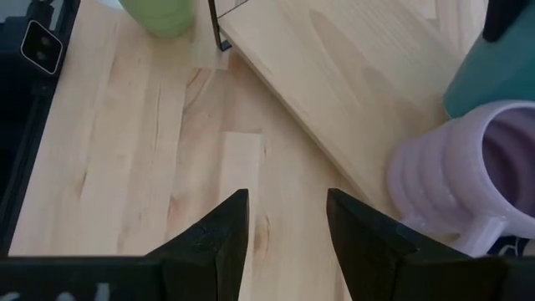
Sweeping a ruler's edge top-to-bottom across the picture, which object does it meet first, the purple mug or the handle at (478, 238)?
the purple mug
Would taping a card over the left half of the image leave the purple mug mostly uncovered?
yes
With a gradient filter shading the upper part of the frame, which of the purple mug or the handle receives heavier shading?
the purple mug
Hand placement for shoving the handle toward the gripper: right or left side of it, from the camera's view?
right
